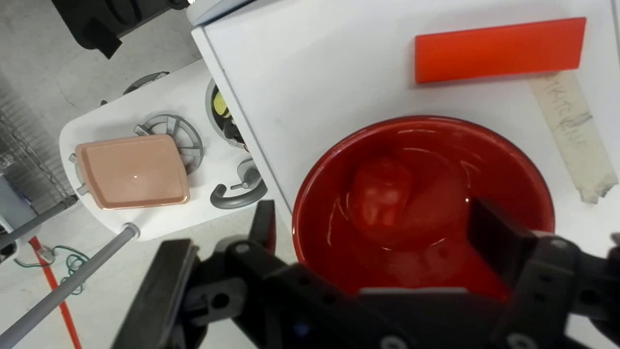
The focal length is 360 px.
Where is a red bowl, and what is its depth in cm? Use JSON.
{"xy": [426, 254], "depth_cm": 27.7}
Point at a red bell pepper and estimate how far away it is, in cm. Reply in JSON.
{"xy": [382, 192], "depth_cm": 24.0}
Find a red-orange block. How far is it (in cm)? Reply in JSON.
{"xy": [499, 50], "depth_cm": 21.6}
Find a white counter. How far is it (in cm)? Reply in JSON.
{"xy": [290, 73], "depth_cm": 25.2}
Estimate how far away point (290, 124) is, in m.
0.264
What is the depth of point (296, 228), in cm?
23.4
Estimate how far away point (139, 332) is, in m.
0.081
